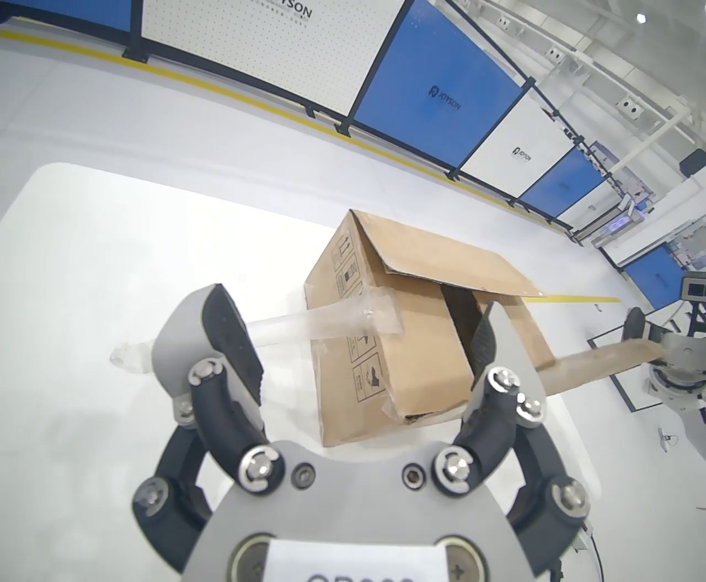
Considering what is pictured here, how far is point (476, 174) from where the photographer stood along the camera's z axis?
2876 mm

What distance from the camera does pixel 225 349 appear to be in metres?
0.088

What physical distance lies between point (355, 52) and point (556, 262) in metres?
3.144

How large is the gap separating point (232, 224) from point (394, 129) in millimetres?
2296

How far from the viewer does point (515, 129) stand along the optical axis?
2.521m

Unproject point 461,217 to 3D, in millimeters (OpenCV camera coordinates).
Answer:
(949, -675, 2402)

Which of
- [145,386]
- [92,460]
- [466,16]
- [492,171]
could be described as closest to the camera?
[92,460]

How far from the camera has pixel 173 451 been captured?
2.89 inches

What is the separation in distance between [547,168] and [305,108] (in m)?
2.870

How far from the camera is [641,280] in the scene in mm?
4051

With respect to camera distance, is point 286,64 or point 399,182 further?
point 399,182

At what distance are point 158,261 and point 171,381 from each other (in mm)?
333

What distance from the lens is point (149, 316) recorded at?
0.972 ft

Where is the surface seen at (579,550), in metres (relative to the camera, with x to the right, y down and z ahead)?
(1.041, 1.225, 1.074)

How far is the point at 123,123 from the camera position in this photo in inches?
46.12

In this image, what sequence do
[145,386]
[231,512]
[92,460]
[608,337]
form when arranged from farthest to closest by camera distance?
1. [608,337]
2. [145,386]
3. [92,460]
4. [231,512]

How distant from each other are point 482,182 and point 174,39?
3.009 meters

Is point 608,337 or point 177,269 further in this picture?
point 608,337

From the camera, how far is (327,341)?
12.74 inches

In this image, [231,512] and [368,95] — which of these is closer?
[231,512]

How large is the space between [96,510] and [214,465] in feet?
0.315

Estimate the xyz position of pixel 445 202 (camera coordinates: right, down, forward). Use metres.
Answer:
(0.805, -0.819, 2.410)

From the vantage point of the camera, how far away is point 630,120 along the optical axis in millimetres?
3955
